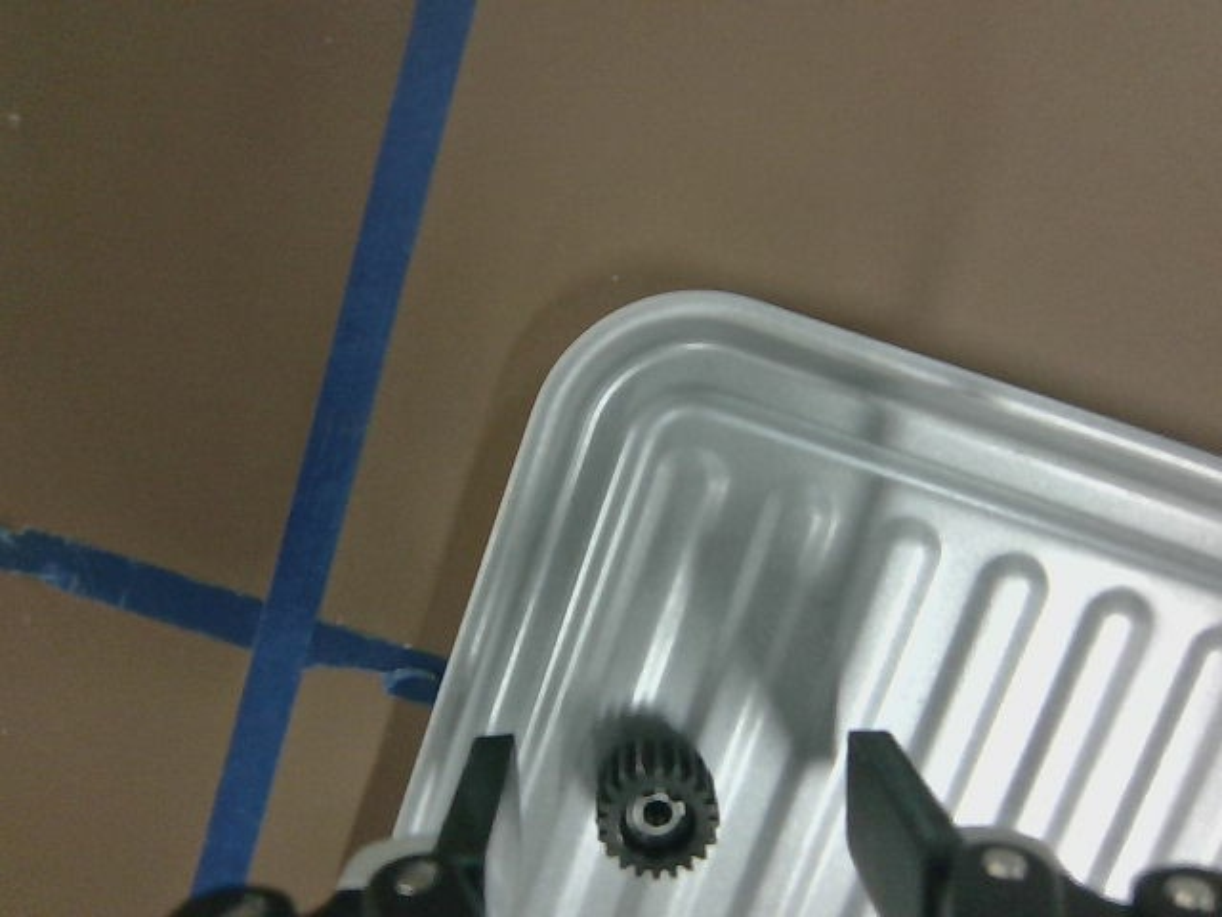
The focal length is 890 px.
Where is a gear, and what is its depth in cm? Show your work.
Position in the image: (659, 816)
Edges: (596, 817), (715, 793)
Apparent size = √((715 − 596)² + (817 − 793)²) = 121 px
Real size ≈ 2.1 cm
Distance from the camera = focal length × real size ÷ apparent size = 890 × 2.1 ÷ 121 = 15.4 cm
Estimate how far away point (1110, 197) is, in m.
0.153
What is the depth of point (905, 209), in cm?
15.4
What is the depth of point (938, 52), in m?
0.151
